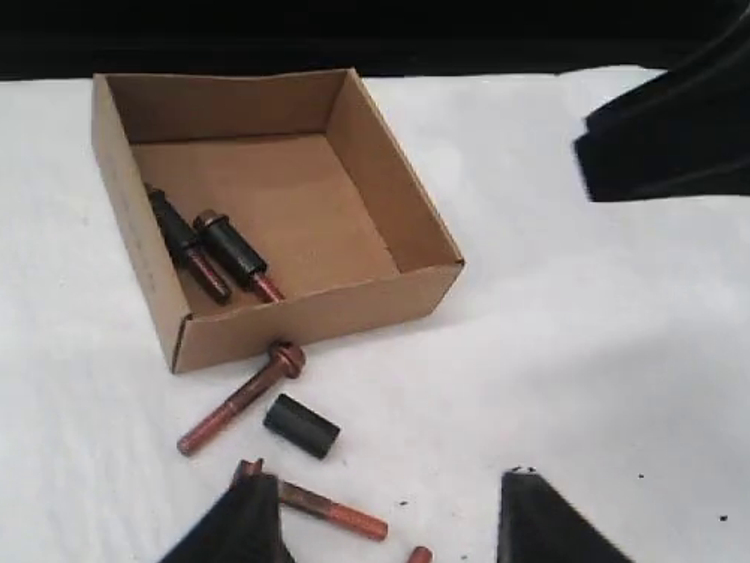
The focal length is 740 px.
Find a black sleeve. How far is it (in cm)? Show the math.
Position in the image: (300, 428)
Endpoints: (269, 407), (332, 446)
Span in the image = sqrt((332 - 269)^2 + (446 - 407)^2) = 74 px
Real span ≈ 3.4 cm
Depth = focal length * real span / span in the image = 740 * 3.4 / 74 = 34.0 cm
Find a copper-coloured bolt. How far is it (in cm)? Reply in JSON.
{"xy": [333, 512], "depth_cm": 32.8}
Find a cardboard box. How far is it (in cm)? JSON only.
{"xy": [306, 307], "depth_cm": 34.9}
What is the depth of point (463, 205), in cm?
48.6
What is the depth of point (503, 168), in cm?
52.2
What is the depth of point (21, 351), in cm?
33.5
